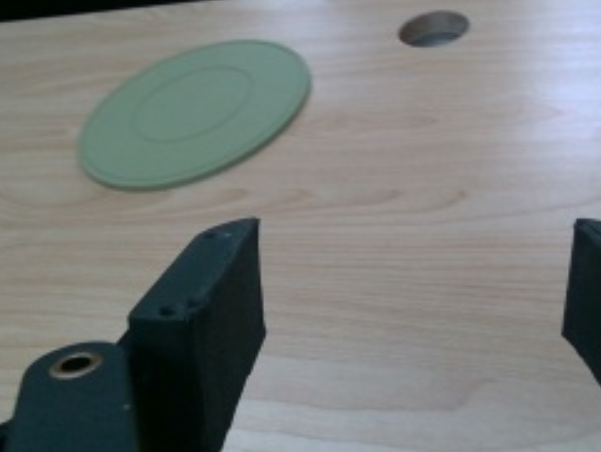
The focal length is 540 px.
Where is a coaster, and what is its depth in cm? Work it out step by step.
Position in the image: (199, 110)
Endpoints: (86, 168), (301, 60)
Span in pixels = √((301 − 86)² + (168 − 60)²) = 241 px
True span ≈ 15.4 cm
Depth = focal length × true span ÷ span in pixels = 540 × 15.4 ÷ 241 = 34.5 cm
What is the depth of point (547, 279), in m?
0.218
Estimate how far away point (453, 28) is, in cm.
36.7
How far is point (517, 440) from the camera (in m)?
0.179
